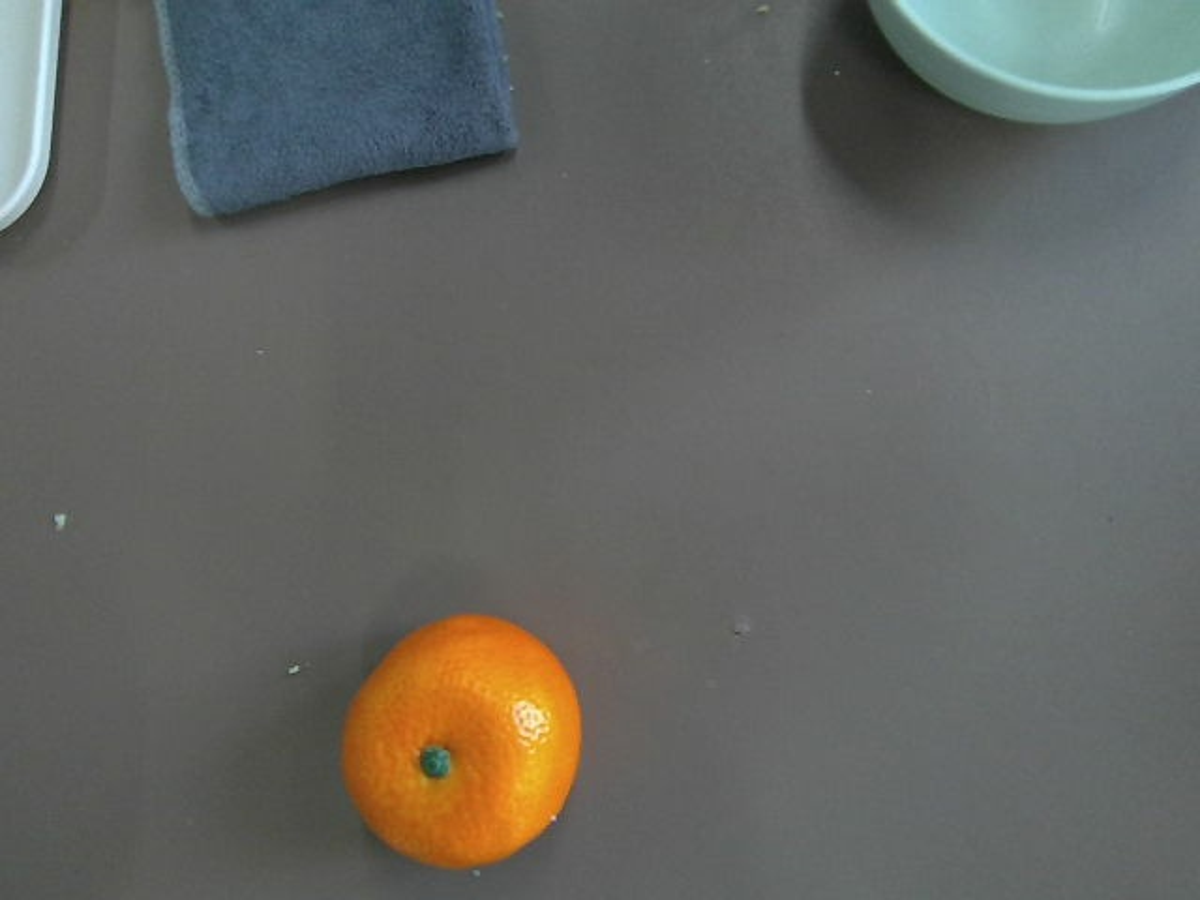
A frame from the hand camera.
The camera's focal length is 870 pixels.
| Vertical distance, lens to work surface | 30.1 cm |
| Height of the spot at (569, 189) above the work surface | 0.0 cm |
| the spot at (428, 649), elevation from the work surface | 4.5 cm |
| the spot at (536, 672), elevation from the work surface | 4.0 cm |
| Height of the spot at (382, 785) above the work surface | 5.5 cm |
